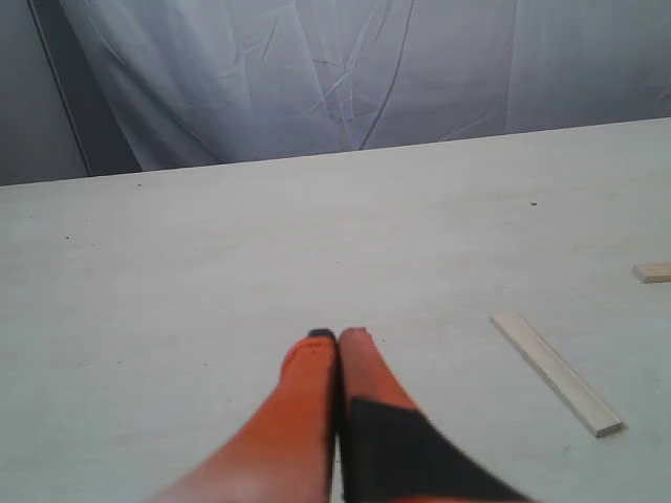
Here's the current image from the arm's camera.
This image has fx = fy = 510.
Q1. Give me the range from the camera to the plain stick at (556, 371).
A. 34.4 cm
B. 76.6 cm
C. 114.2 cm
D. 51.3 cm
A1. A. 34.4 cm

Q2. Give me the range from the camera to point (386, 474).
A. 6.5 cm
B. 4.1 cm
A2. A. 6.5 cm

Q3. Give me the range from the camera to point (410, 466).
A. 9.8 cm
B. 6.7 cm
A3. B. 6.7 cm

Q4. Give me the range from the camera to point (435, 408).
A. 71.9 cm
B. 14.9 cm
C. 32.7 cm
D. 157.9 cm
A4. C. 32.7 cm

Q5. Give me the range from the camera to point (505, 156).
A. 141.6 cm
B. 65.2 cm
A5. B. 65.2 cm

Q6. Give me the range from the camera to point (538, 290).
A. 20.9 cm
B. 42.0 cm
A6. B. 42.0 cm

